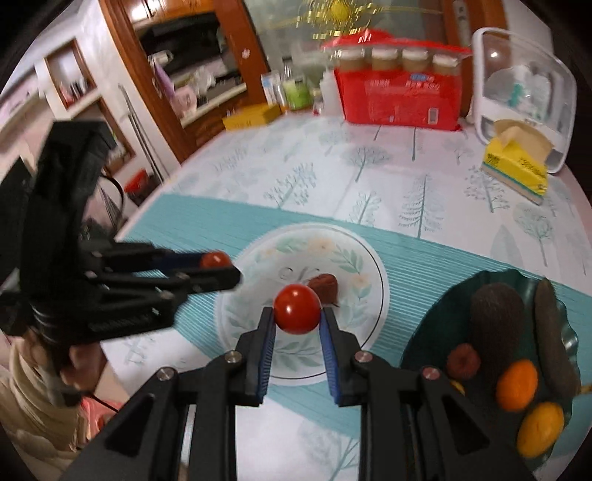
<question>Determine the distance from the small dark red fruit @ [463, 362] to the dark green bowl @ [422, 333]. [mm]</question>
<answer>Roughly 47 millimeters</answer>
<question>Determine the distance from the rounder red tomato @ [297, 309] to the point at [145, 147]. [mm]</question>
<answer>Roughly 1663 millimeters</answer>
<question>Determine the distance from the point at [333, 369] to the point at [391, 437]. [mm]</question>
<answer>Roughly 37 millimeters</answer>
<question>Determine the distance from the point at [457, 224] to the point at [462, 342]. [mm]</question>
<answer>Roughly 161 millimeters</answer>
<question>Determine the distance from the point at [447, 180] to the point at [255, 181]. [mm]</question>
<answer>Roughly 344 millimeters</answer>
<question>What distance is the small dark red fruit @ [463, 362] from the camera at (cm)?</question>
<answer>Roughly 13.1 centimeters</answer>
